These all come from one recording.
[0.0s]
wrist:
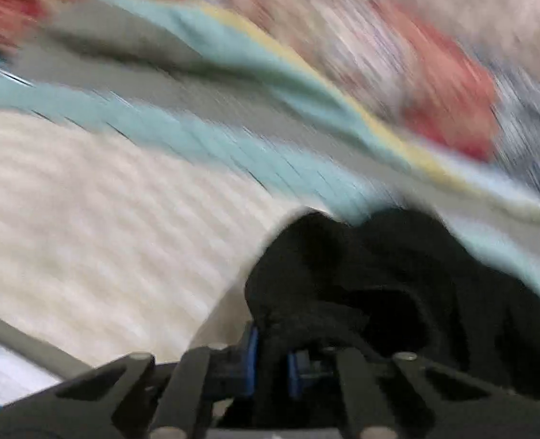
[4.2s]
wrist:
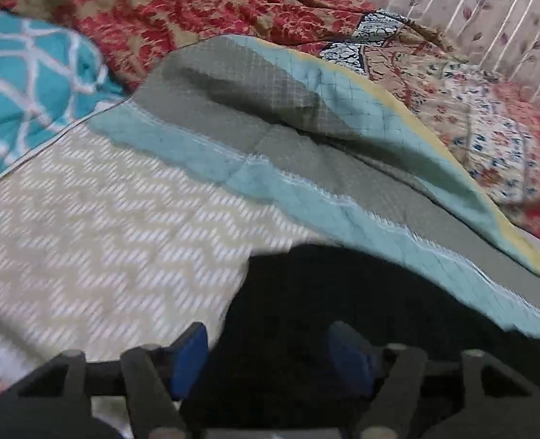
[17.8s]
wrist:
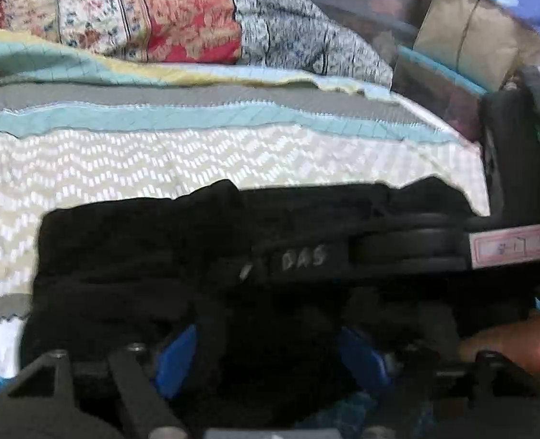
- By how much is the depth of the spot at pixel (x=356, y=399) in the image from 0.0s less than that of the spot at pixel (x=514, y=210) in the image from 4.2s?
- 440 mm
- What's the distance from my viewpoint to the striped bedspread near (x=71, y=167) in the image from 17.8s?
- 317 mm
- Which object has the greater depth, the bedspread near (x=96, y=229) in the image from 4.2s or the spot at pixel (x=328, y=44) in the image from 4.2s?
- The spot at pixel (x=328, y=44) in the image from 4.2s
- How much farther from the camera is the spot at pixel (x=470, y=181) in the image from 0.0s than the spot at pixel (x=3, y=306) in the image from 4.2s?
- 329 mm
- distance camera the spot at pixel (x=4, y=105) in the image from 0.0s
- 374 mm
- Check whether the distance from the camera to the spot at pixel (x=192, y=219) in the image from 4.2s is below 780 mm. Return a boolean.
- True
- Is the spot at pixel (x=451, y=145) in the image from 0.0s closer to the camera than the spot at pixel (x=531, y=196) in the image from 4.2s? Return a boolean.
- False
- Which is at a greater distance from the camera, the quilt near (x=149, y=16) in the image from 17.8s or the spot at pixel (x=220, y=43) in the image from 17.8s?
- The spot at pixel (x=220, y=43) in the image from 17.8s
